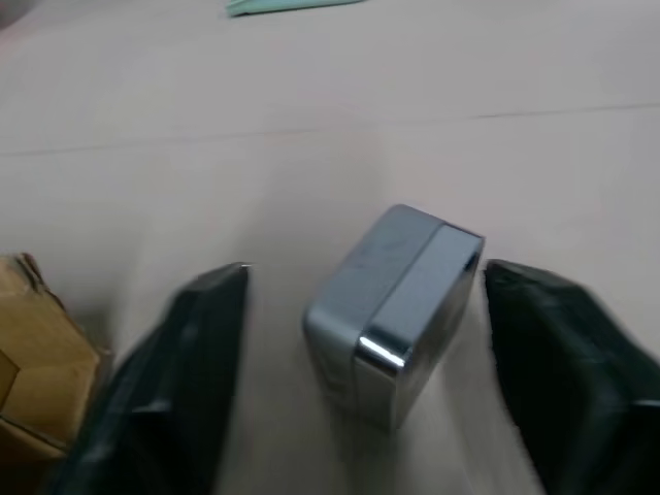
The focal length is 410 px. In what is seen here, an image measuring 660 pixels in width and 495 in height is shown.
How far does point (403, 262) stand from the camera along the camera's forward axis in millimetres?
86

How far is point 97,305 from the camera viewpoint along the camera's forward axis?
0.394ft

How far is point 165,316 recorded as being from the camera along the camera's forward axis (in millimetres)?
77

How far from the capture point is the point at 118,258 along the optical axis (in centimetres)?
13.3

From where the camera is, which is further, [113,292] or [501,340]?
[113,292]

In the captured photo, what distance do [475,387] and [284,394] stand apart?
0.05 metres

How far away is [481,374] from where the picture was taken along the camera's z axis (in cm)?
9.8

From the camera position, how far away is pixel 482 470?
0.280 feet

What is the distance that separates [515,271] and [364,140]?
98mm

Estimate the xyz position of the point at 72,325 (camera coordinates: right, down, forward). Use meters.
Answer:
(-0.060, 0.019, 0.097)

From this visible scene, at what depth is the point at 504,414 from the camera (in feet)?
0.30

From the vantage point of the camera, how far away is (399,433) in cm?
9.2

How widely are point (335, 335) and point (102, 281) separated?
0.09 m

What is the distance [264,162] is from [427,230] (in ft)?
0.30

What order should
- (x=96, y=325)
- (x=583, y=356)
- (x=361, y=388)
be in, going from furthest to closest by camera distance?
1. (x=96, y=325)
2. (x=361, y=388)
3. (x=583, y=356)

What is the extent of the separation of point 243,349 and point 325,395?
23mm

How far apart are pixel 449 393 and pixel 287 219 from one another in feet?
0.25

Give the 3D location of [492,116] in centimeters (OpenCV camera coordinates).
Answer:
(7.3, -5.7, 17.6)

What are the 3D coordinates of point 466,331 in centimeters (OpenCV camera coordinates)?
(3.6, 2.2, 10.4)

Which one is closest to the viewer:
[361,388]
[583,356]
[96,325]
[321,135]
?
[583,356]

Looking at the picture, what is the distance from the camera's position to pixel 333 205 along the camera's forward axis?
145 mm

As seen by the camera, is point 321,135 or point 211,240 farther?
point 321,135

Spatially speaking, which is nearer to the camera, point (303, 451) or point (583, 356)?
point (583, 356)
